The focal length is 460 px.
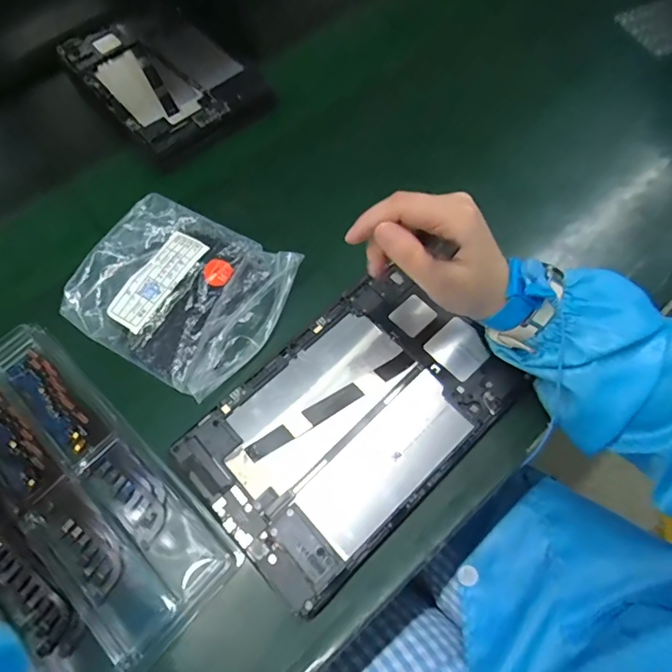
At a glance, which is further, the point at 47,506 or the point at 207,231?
the point at 207,231

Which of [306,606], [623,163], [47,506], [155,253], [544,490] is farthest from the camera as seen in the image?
[623,163]

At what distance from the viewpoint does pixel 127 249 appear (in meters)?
0.410

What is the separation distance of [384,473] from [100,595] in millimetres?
205

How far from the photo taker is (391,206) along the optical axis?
26.7 centimetres

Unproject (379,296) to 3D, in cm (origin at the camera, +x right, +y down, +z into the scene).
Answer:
(3.6, -3.3, 38.3)

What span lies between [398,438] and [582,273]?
0.178m

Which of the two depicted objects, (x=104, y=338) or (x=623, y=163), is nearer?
(x=104, y=338)

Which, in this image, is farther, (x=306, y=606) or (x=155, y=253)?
(x=155, y=253)

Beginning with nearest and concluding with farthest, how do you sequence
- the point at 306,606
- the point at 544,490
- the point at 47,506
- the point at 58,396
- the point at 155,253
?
the point at 306,606 → the point at 47,506 → the point at 58,396 → the point at 155,253 → the point at 544,490

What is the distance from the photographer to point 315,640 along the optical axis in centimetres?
29.6

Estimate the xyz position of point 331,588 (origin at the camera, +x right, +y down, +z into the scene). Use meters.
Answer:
(-0.003, 0.161, 0.295)

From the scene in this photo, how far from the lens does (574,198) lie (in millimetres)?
749

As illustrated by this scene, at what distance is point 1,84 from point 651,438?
1.279 m

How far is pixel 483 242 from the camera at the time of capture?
0.272 m

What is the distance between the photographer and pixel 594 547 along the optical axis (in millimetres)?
423

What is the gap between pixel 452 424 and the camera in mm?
336

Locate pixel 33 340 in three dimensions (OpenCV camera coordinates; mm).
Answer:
(-255, 4, 391)

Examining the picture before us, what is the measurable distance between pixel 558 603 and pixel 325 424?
269 millimetres

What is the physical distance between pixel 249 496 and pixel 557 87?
2.072 feet

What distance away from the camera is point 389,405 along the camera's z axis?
0.342 m

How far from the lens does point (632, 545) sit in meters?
0.425

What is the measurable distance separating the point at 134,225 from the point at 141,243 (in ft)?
0.053
